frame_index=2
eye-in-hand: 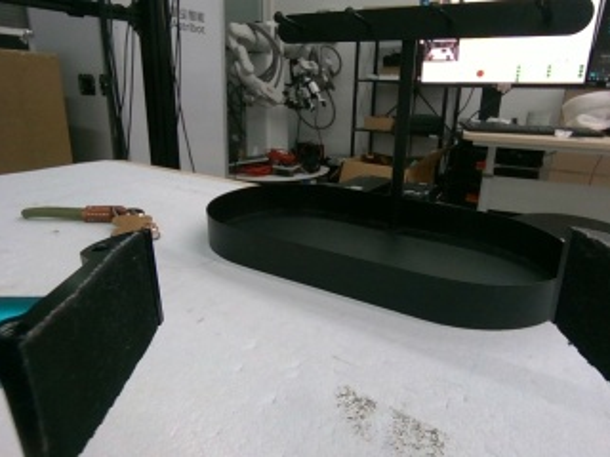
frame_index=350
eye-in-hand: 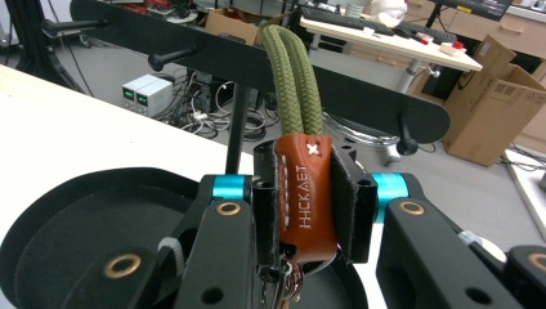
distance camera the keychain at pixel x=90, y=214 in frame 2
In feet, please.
roughly 1.3 ft
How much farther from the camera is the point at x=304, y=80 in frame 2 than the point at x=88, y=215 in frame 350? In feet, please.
9.0 ft
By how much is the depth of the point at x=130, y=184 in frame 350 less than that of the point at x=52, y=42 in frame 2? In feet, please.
5.9 ft
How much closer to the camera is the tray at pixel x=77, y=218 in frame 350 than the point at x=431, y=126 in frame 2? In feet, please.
8.6 ft
